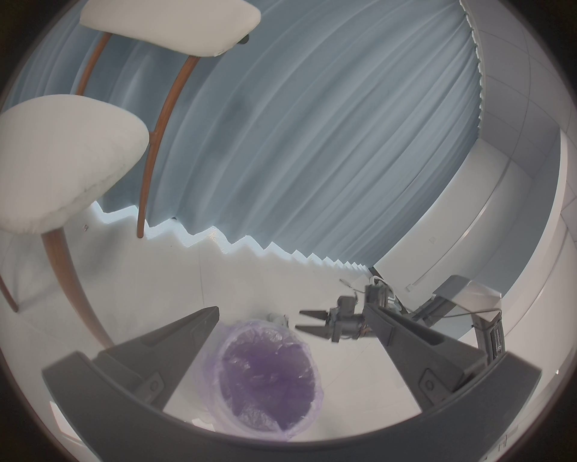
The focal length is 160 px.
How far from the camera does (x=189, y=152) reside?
17.34 inches

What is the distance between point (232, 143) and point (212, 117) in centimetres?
11.2

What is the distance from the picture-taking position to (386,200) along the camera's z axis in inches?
43.10

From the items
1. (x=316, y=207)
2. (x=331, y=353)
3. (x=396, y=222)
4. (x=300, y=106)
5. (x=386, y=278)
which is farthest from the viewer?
(x=386, y=278)

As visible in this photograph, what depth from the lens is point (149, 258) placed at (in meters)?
0.445

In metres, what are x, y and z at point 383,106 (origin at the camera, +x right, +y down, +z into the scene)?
(0.461, -0.604, 0.553)

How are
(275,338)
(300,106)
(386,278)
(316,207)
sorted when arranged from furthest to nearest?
(386,278) > (316,207) > (300,106) > (275,338)

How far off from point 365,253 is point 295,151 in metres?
1.476

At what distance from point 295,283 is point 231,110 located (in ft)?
2.919

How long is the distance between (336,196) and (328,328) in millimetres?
716

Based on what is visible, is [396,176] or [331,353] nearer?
[331,353]

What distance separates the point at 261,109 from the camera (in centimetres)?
42.5

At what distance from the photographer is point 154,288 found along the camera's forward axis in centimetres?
39.1

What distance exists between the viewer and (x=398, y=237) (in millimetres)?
1814

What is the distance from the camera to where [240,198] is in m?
0.677

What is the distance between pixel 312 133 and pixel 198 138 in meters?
0.426

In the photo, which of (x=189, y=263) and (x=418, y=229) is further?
(x=418, y=229)

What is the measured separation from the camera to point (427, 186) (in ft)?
4.018

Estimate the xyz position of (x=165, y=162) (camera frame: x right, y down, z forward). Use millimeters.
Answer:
(-392, -218, 390)

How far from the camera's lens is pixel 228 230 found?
75.8cm

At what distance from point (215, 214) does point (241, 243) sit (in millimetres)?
260

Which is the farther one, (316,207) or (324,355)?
(316,207)

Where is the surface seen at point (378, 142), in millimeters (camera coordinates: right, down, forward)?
(488, -479, 700)
